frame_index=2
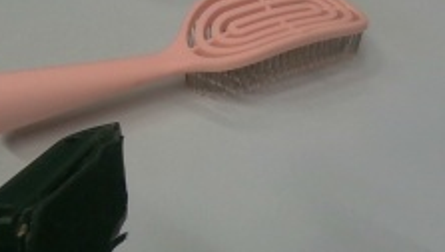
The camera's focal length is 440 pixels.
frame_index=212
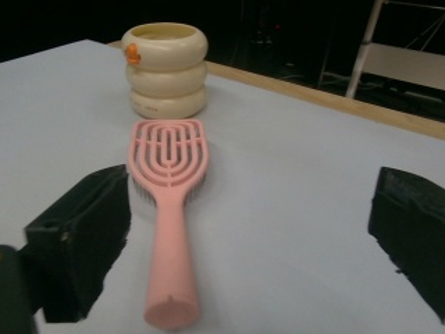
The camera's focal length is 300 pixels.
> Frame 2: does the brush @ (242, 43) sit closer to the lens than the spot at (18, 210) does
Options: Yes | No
No
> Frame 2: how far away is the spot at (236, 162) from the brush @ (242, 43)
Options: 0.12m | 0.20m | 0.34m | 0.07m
0.07m
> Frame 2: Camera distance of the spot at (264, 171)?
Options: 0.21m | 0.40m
0.21m
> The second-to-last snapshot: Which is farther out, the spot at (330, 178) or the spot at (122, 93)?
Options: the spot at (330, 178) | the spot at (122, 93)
the spot at (122, 93)
